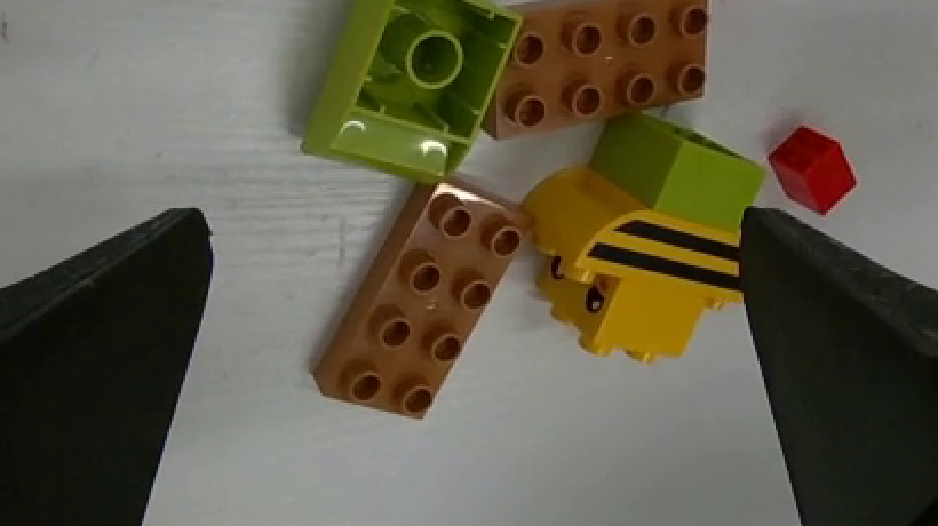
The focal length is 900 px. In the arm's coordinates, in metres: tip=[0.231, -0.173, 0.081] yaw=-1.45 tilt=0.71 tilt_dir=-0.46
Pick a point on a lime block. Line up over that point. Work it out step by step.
Lime block: at (678, 170)
Spot straight below the gripper: (368, 137)
Offset right in the image ≈ 0.076 m
Offset up in the image ≈ -0.016 m
Image right, in the arm's axes = (cos(yaw), sin(yaw)) = (cos(-1.45), sin(-1.45)) = (0.121, -0.993)
Image up, in the arm's axes = (-sin(yaw), cos(yaw)) = (0.993, 0.121)
Move = offset right × image right + offset up × image up = 0.076 × (0.121, -0.993) + (-0.016) × (0.993, 0.121) = (-0.007, -0.077) m
Target = tip + move = (0.231, -0.173) + (-0.007, -0.077) = (0.224, -0.250) m
Distance to move = √((-0.007)² + (-0.077)²) = 0.077 m
Lined up to begin with (within 0.02 m)? 0.077 ≥ 0.02, so no
